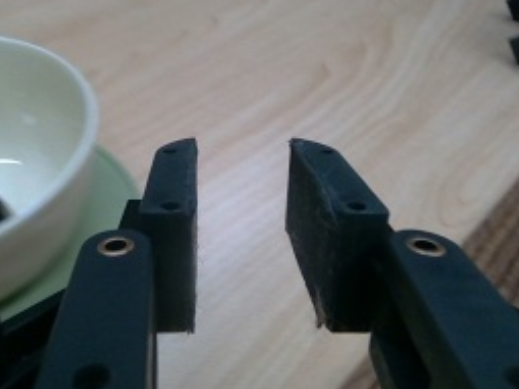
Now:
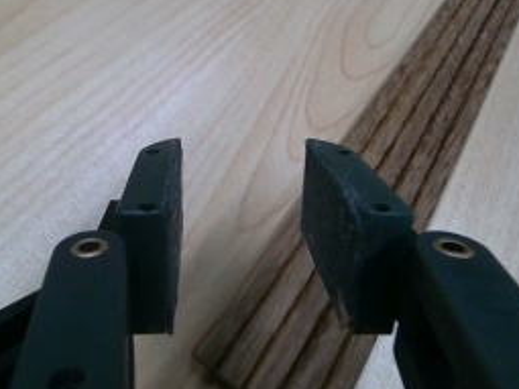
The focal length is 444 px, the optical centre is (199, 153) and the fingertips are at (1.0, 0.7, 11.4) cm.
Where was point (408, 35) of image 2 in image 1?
[490, 199]
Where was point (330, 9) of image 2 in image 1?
[430, 173]
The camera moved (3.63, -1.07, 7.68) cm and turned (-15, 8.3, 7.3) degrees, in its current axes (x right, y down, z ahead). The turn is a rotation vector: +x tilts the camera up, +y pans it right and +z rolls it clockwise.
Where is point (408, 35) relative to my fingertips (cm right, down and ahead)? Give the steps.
Match in image 1: (490, 199)
Lens distortion: small
Without the rotation = (490, 199) rotated by (15, -8.3, -7.3) degrees = (405, 52)
Shift in y = 52 − 35 = 17 px
Pixels from centre = 52 − 153 = -101 px
Depth = (focal length × move down − pixels from centre × move ahead) ÷ shift = (444 × (-1.07) − (-101) × 7.68) ÷ 17 = (-475.08 − (-775.68)) ÷ 17 = 300.6 ÷ 17 = 17.7 cm
Right of the camera = (x − centre x) × depth ÷ focal length = (408 − 199) × 17.7 ÷ 444 = 8.3 cm
Down from the camera = (y − centre y) × depth ÷ focal length = (35 − 153) × 17.7 ÷ 444 = -4.7 cm
From the fingertips = (right, down, depth) − fingertips = (8.3, -4.7, 17.7) − (1.0, 0.7, 11.4) = (7.3, -5.4, 6.3) cm
Between the fingers? no
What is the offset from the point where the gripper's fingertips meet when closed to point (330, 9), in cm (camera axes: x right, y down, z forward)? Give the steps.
Match in image 1: (430, 173)
Lens distortion: small
Without the rotation = (430, 173) rotated by (15, -8.3, -7.3) degrees = (352, 33)
Shift in y = 33 − 9 = 24 px
Pixels from centre = 33 − 153 = -120 px
Depth = (focal length × move down − pixels from centre × move ahead) ÷ shift = (444 × (-1.07) − (-120) × 7.68) ÷ 24 = (-475.08 − (-921.6)) ÷ 24 = 446.52 ÷ 24 = 18.6 cm
Right of the camera = (x − centre x) × depth ÷ focal length = (330 − 199) × 18.6 ÷ 444 = 5.5 cm
Down from the camera = (y − centre y) × depth ÷ focal length = (9 − 153) × 18.6 ÷ 444 = -6.0 cm
From the fingertips = (right, down, depth) − fingertips = (5.5, -6.0, 18.6) − (1.0, 0.7, 11.4) = (4.5, -6.7, 7.2) cm
Between the fingers? no
